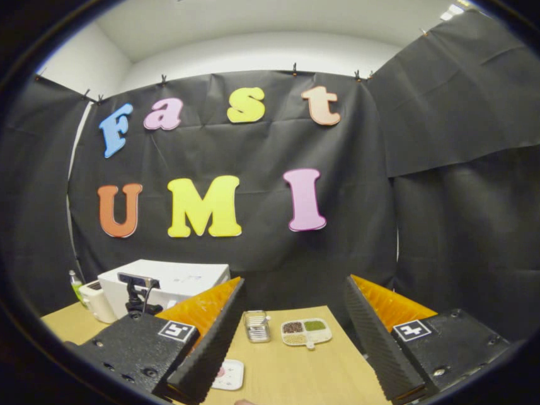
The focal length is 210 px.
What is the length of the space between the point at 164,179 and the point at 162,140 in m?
0.252

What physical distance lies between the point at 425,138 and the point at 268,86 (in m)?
0.869

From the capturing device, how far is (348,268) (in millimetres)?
839

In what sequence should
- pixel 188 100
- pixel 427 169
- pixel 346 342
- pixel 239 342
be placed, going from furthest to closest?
1. pixel 188 100
2. pixel 427 169
3. pixel 239 342
4. pixel 346 342

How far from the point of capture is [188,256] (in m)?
0.856

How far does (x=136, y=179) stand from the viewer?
0.872 m

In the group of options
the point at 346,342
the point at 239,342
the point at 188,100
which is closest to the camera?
the point at 346,342

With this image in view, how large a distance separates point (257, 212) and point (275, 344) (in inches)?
24.10

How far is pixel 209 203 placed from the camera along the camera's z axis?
2.941ft

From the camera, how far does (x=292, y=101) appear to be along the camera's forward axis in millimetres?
955

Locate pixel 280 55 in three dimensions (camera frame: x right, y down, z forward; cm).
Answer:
(4.3, -121.5, 108.4)

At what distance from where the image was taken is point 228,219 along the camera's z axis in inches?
35.01

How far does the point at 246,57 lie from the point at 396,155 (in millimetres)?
1262

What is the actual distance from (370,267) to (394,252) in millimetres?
147

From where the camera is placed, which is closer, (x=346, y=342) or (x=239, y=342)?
(x=346, y=342)

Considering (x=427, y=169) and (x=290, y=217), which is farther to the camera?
(x=290, y=217)

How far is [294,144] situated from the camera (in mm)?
919

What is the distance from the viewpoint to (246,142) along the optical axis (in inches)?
36.52

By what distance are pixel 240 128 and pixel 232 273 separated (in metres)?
0.784

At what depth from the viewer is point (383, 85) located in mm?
777

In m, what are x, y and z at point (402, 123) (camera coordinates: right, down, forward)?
(0.592, -0.411, 0.696)

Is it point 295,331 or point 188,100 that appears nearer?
point 295,331

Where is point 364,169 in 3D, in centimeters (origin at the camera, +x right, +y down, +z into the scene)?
(44.8, -17.8, 87.5)
